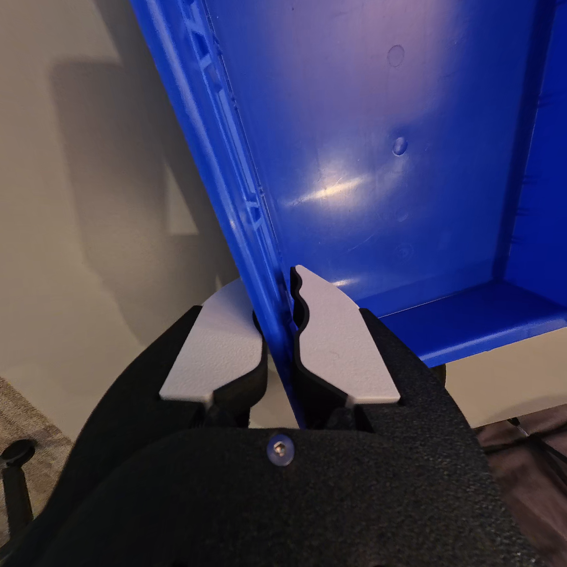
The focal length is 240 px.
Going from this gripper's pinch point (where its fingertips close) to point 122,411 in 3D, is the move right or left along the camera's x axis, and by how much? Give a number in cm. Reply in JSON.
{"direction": "left", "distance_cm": 3.9}

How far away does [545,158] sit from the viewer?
160 mm

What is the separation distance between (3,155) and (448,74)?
255 mm

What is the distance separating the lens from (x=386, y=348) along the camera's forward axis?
7.9 cm

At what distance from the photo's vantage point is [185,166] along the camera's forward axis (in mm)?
142

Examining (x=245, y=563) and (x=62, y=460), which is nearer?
(x=245, y=563)

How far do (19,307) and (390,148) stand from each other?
0.274m

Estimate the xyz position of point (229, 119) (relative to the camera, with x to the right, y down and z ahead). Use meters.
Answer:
(-0.023, -0.070, 0.102)

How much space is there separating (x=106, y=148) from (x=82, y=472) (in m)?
0.153

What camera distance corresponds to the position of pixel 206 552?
3.7 cm

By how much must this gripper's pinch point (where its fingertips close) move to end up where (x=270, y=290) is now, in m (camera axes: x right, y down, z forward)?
(-0.004, 0.011, -0.050)

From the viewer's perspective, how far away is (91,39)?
0.114m

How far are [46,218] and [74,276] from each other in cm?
3.9

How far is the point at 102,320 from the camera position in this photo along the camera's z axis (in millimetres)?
179

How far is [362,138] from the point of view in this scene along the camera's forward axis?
0.490 ft

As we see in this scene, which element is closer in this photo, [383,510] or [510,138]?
[383,510]

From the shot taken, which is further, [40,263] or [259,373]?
[40,263]

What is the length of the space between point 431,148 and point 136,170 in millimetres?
187

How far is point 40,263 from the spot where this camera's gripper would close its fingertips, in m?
0.159

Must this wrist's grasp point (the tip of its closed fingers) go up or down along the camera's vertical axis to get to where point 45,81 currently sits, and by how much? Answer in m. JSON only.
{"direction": "up", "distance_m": 0.092}

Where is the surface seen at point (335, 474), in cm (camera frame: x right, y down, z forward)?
(1.0, 3.7, 4.6)

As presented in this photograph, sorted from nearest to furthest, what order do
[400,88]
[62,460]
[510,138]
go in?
[400,88] → [510,138] → [62,460]

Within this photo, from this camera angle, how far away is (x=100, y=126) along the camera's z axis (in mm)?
129

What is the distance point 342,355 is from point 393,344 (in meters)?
0.019

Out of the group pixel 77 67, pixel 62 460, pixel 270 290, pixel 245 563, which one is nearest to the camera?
pixel 245 563

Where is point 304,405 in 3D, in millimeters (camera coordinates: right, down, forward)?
(7, 39, 76)

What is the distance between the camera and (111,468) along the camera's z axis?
0.161 feet
